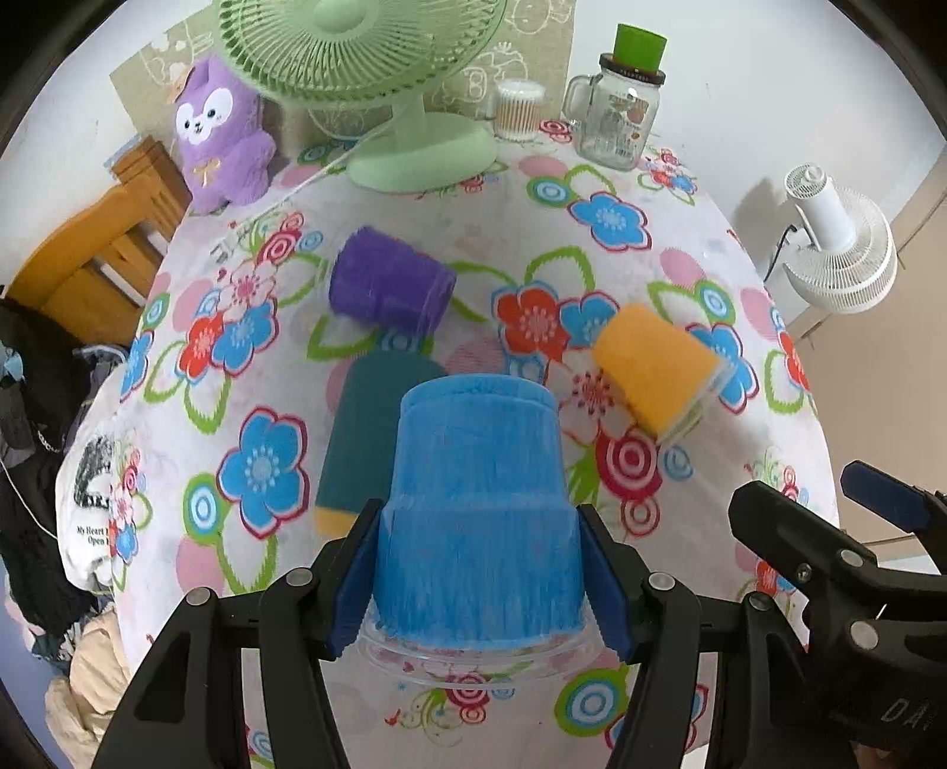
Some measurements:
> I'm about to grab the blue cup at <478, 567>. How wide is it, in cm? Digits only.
5.3
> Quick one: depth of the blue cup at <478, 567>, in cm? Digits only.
8.0
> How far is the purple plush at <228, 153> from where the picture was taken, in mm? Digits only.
261
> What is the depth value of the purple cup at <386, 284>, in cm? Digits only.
21.4
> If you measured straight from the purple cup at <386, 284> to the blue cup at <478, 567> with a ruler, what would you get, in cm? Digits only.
18.7
